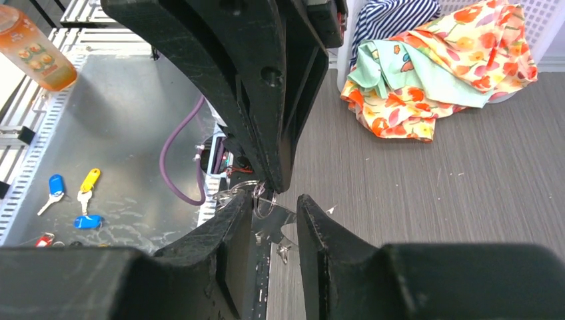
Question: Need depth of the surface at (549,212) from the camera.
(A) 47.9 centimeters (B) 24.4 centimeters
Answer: A

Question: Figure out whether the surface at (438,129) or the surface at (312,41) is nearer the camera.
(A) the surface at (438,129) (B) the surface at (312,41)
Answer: B

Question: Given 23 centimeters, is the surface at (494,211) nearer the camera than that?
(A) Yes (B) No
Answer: B

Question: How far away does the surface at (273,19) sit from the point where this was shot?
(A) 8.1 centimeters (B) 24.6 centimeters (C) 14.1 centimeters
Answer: A

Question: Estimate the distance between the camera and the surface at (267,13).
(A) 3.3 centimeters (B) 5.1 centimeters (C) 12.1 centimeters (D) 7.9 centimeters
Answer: D

